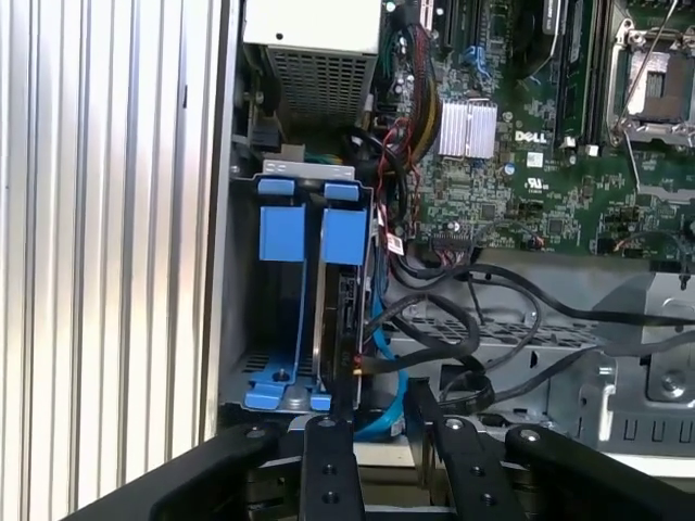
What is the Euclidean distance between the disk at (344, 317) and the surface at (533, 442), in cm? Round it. Looks like 12 centimetres.
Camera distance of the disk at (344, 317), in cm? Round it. The camera is 21 centimetres from the disk at (344, 317).
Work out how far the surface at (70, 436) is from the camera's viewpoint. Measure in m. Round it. About 0.35 metres.
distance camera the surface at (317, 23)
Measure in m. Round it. 0.19 metres or so.
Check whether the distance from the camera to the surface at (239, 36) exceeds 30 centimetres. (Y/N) N
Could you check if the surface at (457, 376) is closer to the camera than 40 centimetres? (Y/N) Y
